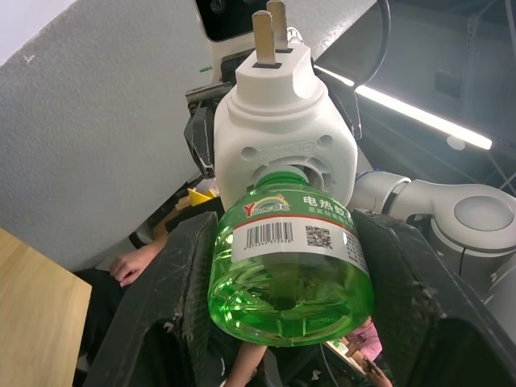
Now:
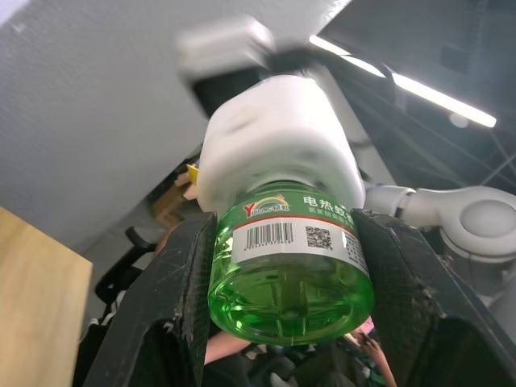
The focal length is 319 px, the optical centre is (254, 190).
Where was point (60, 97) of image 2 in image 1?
[64, 123]
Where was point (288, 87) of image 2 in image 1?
moved
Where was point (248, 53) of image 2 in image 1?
moved
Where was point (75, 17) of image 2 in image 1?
[82, 47]
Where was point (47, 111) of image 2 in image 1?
[52, 136]
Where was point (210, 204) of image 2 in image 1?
moved
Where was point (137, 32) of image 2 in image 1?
[141, 61]
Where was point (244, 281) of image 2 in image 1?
moved
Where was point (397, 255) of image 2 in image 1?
on the gripper
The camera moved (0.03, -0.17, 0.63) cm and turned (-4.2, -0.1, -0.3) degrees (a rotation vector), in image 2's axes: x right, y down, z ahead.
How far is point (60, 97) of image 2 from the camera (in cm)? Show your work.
Same point in image 1: (64, 123)
Lens distortion: small
With the camera's turn undone = (64, 123) rotated by (4.2, 0.1, 0.3) degrees = (62, 97)
Disparity in x = 62 - 60 = 2 px, too small to triangulate
Depth by eye ≈ 57.3 cm
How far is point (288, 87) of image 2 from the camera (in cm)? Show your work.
Same point in image 1: it moved, so can't triangulate
Depth by eye ≈ 11.4 cm
